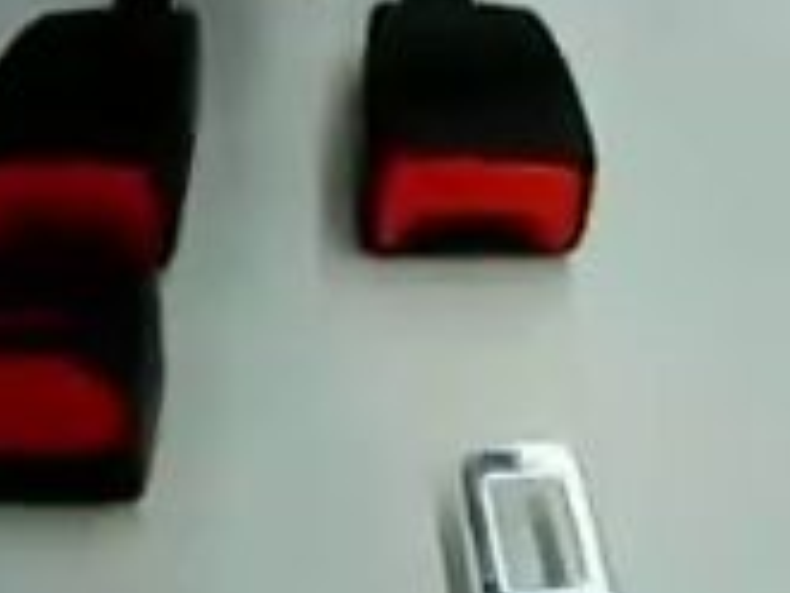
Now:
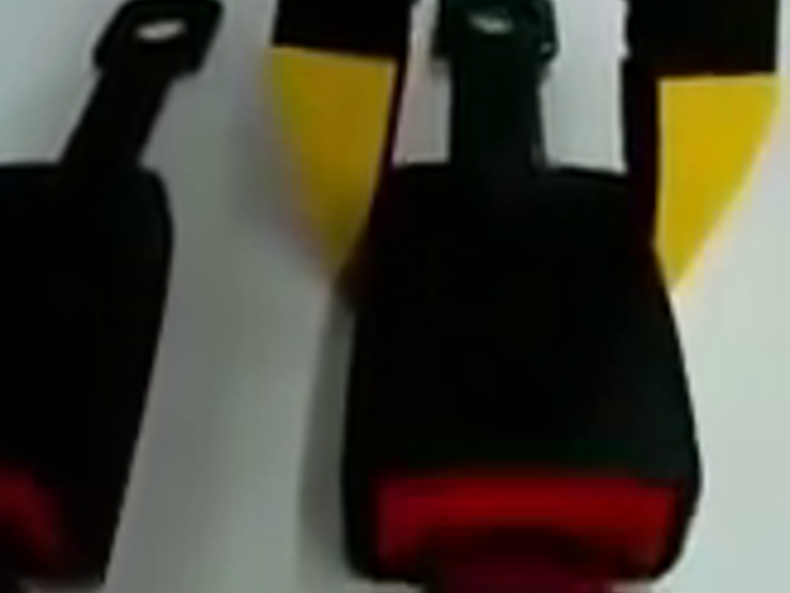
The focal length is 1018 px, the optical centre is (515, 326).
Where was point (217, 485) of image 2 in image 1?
[253, 212]
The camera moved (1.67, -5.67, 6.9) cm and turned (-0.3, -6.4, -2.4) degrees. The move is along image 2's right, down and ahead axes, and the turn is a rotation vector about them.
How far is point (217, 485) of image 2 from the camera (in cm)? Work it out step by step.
Same point in image 1: (253, 212)
Lens distortion: too large to triangulate
Depth by eye: about 16.6 cm
